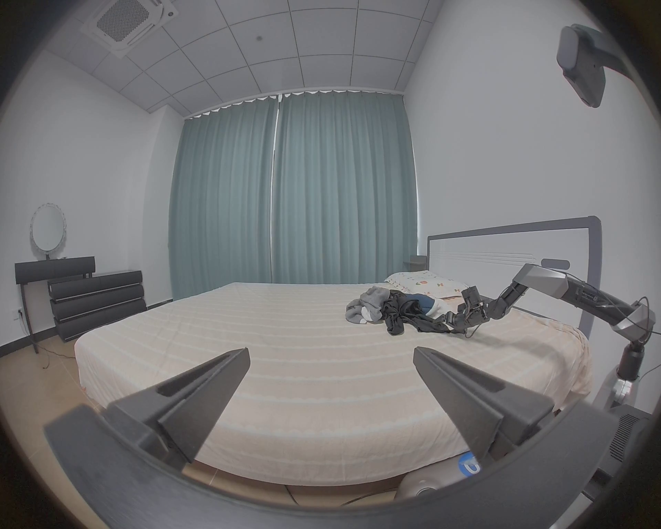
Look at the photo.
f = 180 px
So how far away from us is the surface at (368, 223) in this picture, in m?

I'd estimate 1.944 meters.

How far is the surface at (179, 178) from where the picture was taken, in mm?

The depth is 1934 millimeters.

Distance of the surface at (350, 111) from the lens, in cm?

Roughly 182.7 centimeters.

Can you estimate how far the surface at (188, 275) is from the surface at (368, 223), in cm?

243.8 centimeters

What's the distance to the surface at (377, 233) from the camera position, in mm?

It's 1956 millimeters away.

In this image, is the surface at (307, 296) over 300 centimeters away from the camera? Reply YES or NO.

NO

